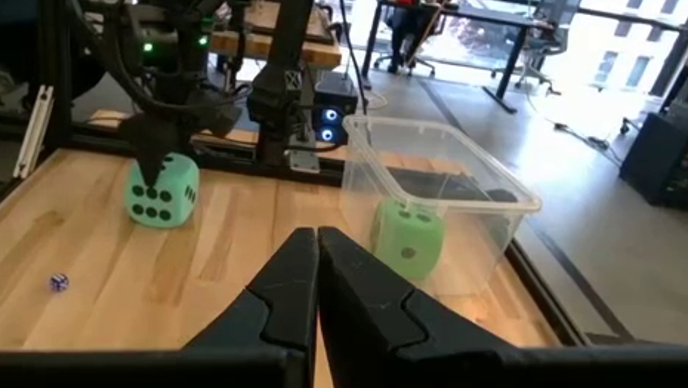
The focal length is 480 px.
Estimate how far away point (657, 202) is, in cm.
289.4
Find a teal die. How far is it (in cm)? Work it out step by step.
Pixel: (159, 205)
Edges: (125, 190), (197, 190)
Apparent size = 197 − 125 = 72 px
Actual size ≈ 9.5 cm
Depth = focal length × actual size / apparent size = 480 × 9.5 / 72 = 63.3 cm
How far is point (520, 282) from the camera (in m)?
0.66
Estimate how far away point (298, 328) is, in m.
0.06
